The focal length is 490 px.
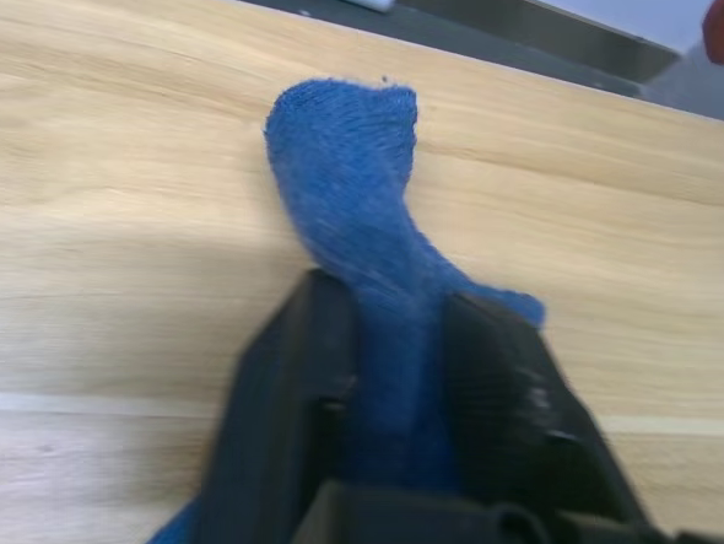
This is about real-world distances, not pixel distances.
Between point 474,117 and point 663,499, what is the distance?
12.4 cm

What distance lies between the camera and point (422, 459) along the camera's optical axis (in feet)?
0.277

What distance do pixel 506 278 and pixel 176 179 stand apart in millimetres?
94

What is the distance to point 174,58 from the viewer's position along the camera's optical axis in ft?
0.441

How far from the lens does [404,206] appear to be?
0.097m

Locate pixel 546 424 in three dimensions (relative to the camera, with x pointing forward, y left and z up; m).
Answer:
(0.066, -0.025, -0.021)

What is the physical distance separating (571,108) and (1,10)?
0.173 meters

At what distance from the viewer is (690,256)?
0.521 ft

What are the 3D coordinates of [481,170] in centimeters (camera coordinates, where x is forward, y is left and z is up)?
(15.1, -3.7, 3.2)

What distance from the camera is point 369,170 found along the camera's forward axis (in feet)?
0.319

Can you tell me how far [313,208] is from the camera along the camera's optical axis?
0.306 ft

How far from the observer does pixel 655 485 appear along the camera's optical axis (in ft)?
0.431

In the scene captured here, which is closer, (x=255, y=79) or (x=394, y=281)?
(x=394, y=281)

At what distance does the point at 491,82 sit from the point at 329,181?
3.86 inches

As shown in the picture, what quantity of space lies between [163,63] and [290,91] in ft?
0.166

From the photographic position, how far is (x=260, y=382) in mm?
67

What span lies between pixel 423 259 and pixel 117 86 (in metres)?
0.097

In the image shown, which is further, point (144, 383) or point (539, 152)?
point (539, 152)

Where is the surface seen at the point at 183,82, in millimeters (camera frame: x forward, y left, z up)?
(132, 49, 52)

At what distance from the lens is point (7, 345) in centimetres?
9.4
